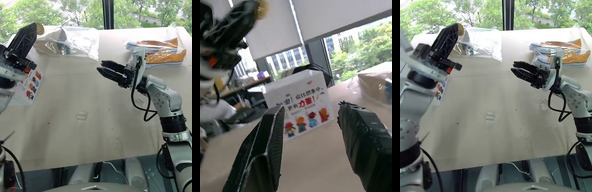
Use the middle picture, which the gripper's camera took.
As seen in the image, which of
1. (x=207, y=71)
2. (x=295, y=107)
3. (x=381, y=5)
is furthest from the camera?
(x=381, y=5)

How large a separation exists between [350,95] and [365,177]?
45.9 centimetres

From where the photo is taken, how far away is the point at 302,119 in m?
0.370

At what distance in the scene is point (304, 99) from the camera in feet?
1.197

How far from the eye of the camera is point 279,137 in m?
0.081

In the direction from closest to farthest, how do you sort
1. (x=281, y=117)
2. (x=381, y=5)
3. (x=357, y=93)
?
(x=281, y=117)
(x=357, y=93)
(x=381, y=5)

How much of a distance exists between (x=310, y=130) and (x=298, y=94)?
9.1cm

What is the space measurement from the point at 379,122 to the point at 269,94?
0.279 metres

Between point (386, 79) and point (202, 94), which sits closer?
point (202, 94)

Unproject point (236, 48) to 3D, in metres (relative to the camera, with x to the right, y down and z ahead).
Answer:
(-0.082, -0.066, 0.216)

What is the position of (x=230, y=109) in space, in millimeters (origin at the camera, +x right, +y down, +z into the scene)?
(-396, 82, 944)

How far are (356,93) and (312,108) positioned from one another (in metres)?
0.206

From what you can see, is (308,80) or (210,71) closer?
(210,71)

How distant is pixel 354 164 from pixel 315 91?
29.8 centimetres

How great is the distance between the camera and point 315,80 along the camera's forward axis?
1.208 feet

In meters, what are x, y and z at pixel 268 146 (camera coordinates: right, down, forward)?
(-0.011, 0.020, 0.063)

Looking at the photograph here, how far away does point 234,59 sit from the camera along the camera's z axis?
23.0cm

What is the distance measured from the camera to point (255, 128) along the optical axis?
0.072 meters

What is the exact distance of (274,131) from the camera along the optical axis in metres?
0.073

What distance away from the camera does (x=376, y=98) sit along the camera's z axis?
15.61 inches

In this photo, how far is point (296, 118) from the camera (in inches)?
14.40

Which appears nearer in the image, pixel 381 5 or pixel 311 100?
pixel 311 100
